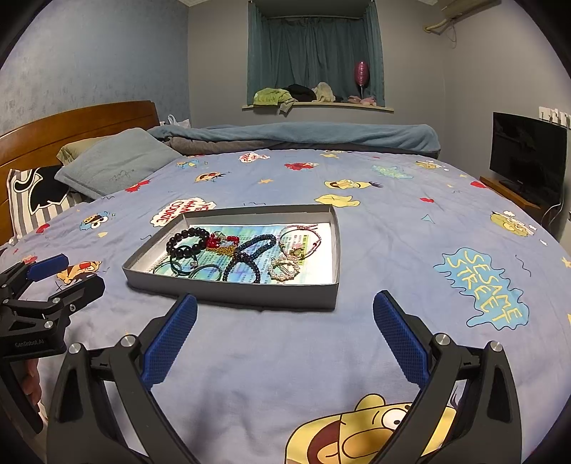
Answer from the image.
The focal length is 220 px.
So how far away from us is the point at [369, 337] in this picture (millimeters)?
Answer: approx. 170 millimeters
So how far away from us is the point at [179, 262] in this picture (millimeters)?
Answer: approx. 316 millimeters
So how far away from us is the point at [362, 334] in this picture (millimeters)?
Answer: approx. 175 millimeters
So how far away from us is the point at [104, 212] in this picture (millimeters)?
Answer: approx. 519 millimeters
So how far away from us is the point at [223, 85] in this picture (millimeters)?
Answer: approx. 1976 millimeters
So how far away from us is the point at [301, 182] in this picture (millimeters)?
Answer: approx. 617 millimeters
